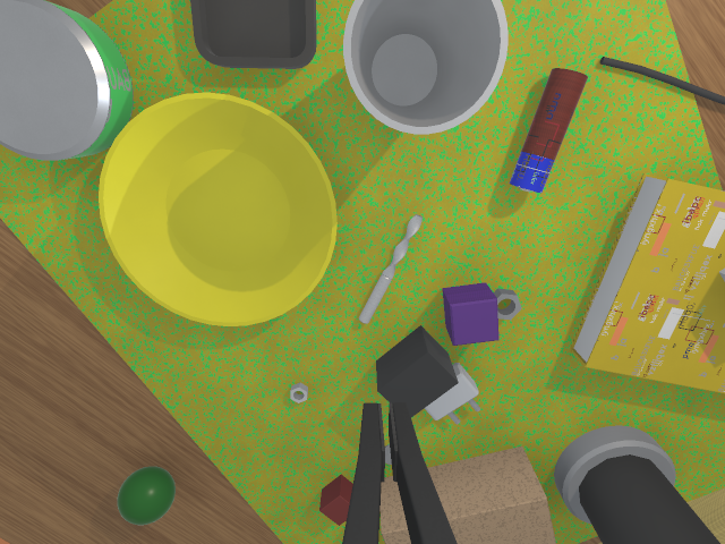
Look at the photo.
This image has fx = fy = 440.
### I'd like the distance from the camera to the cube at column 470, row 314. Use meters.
0.289

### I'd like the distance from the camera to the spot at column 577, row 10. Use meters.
0.257

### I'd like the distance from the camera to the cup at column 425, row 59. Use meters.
0.262

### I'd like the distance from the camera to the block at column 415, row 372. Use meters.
0.295

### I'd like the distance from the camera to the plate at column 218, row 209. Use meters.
0.293

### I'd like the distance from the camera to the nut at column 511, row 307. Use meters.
0.316

